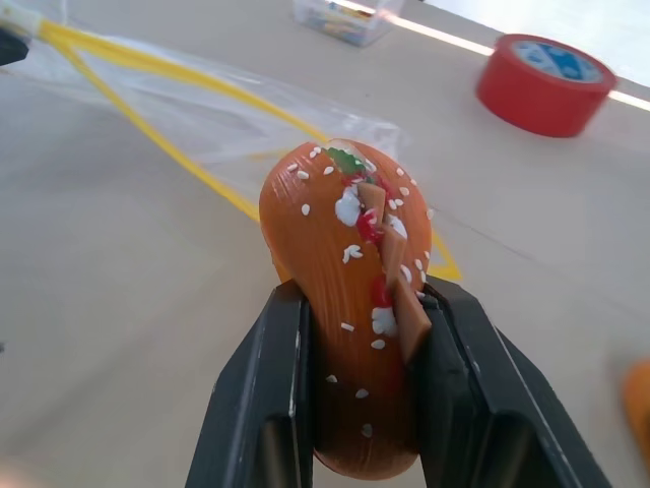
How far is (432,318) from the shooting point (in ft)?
0.22

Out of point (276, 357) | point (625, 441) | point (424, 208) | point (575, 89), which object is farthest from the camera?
point (575, 89)

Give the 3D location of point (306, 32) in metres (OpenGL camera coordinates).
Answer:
(-0.014, 0.237, -0.445)

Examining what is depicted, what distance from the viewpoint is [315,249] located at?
0.07 m

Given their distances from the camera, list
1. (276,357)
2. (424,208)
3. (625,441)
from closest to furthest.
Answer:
(276,357) → (424,208) → (625,441)

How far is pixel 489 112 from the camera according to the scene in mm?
392

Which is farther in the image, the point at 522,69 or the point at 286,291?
the point at 522,69

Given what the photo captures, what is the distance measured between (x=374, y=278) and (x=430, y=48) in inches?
19.24

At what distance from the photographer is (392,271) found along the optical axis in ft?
0.22

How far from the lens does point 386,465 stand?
0.232 feet

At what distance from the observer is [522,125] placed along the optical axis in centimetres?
38.2

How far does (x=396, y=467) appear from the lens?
0.235ft

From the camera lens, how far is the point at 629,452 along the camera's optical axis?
173mm

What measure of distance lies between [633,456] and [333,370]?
0.18 m

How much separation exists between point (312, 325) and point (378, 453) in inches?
0.98

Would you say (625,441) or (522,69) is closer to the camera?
(625,441)

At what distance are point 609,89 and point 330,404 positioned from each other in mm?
421

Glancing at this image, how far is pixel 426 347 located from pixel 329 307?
0.056 feet

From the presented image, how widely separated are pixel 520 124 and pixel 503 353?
15.15 inches

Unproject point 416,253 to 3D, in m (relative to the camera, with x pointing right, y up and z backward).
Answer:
(0.018, -0.002, -0.076)

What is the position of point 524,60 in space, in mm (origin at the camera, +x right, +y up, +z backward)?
(195, 175, -376)

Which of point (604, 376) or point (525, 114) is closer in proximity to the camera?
point (604, 376)

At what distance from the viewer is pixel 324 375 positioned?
68 millimetres
